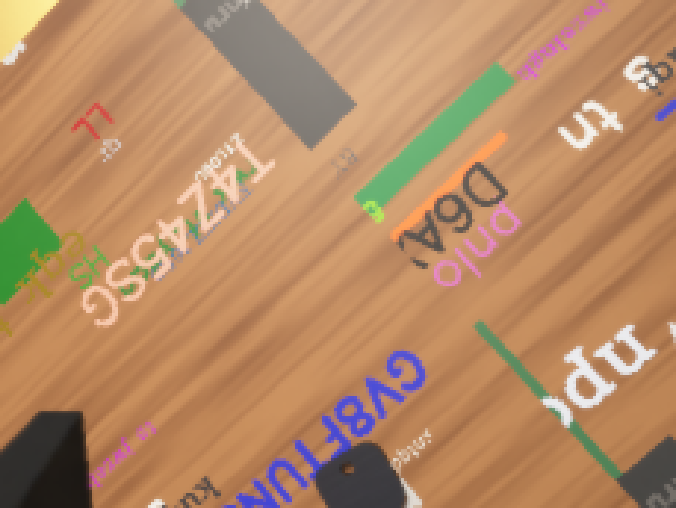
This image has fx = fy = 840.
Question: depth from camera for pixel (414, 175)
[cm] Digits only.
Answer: 26.1

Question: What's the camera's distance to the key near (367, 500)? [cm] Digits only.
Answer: 24.9

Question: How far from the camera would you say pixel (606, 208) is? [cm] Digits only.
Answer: 24.9

